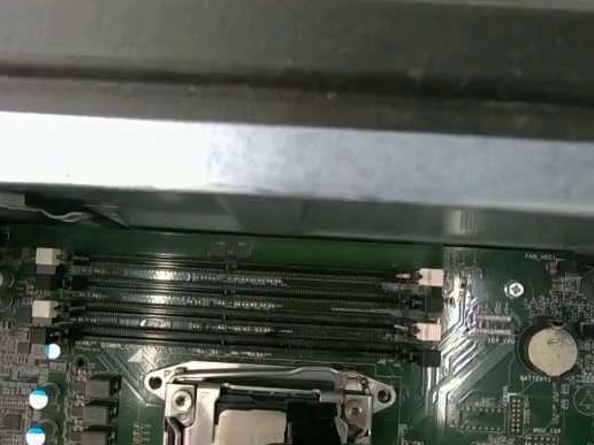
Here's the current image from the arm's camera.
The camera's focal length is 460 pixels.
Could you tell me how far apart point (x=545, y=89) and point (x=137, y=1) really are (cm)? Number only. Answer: 3.8
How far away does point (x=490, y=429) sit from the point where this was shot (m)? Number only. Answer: 0.185
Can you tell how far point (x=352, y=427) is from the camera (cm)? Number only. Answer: 17.5
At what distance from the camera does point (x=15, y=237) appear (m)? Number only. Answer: 0.188
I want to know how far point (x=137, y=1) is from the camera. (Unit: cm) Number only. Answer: 4.2
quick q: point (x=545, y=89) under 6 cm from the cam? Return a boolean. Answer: True
